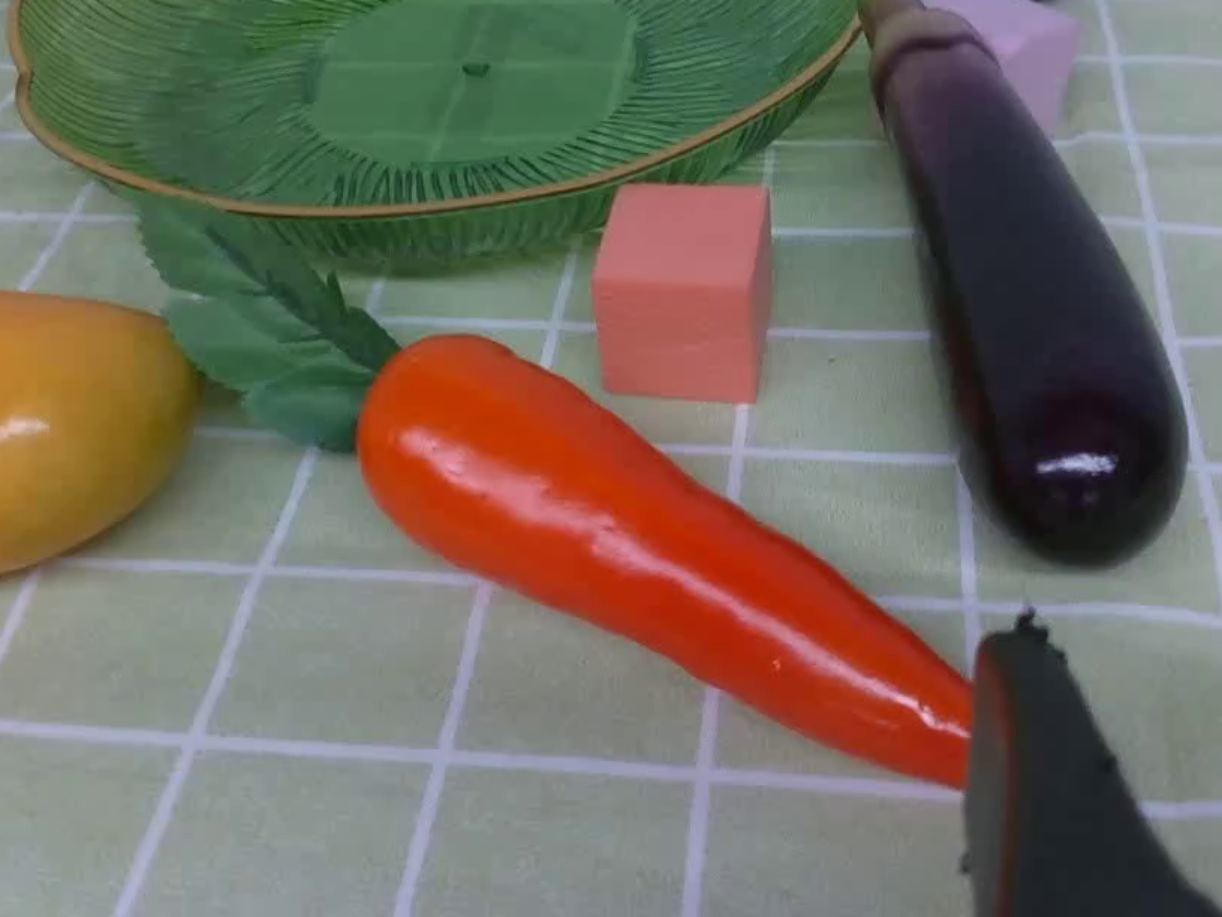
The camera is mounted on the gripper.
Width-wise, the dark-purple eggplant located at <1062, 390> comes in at 3.8 cm.
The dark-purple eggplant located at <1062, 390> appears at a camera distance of 24.8 cm.
